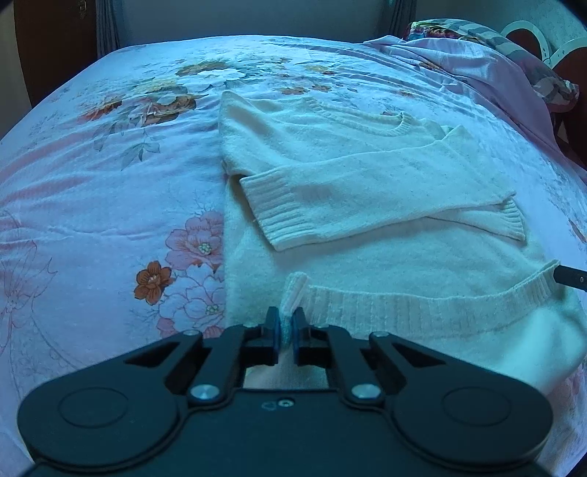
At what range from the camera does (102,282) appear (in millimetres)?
174

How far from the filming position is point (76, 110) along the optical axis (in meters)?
0.381

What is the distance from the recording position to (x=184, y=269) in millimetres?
188

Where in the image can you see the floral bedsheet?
(91, 183)

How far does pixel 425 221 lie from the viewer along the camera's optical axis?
0.789 ft

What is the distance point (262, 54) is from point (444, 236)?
677mm

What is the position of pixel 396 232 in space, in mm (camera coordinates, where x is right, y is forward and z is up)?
(96, 225, 14)

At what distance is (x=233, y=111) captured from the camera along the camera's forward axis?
291 mm

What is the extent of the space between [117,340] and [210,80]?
1.590ft

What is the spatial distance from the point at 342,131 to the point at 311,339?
11.69 inches

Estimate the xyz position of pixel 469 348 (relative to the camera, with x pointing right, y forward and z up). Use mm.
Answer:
(137, 161, -75)

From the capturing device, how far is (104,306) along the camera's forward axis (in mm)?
162

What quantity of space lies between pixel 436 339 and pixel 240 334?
13.8cm

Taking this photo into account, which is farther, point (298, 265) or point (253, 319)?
point (298, 265)

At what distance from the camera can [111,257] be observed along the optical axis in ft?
0.621

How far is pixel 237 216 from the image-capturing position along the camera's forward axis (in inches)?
8.55

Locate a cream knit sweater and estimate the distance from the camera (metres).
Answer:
[367,183], 0.248 metres

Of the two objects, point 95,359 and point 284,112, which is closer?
point 95,359

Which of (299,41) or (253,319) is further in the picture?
(299,41)
